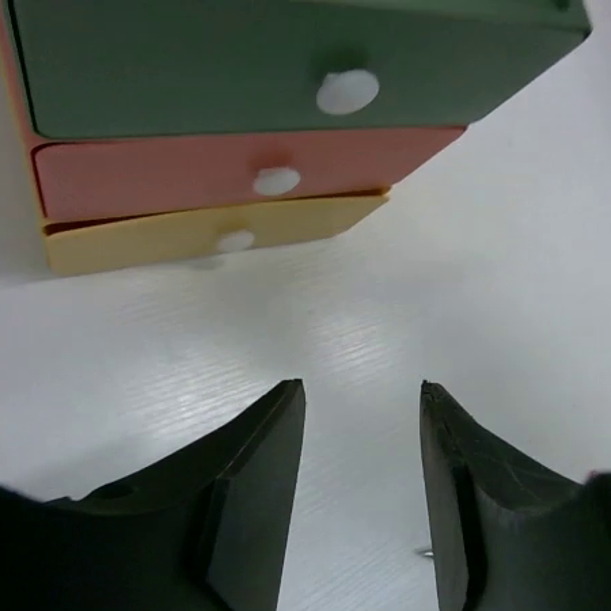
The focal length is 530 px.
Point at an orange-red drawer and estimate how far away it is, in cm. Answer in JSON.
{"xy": [145, 175], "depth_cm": 20.5}
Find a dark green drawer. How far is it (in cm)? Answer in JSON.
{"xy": [114, 68], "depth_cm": 14.0}
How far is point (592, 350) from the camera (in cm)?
48.9
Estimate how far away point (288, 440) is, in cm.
12.6
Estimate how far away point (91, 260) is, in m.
0.275
